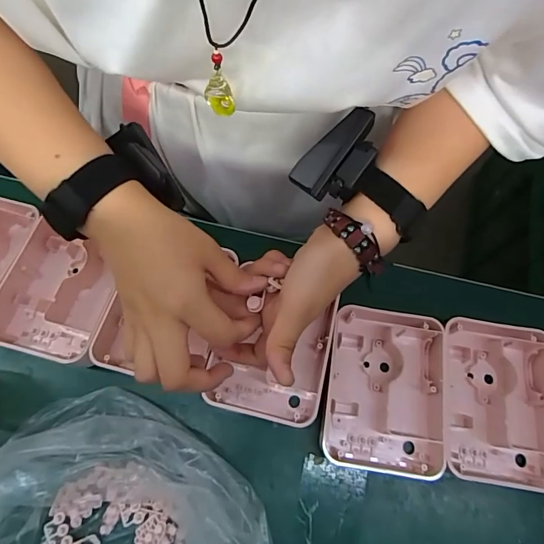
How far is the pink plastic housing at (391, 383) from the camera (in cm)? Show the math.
Edges: (383, 311), (383, 473)
True size ≈ 14.3 cm
Apparent size = 473 − 311 = 162 px
Focal length ≈ 410 px
Depth = focal length × true size / apparent size = 410 × 14.3 / 162 = 36.2 cm
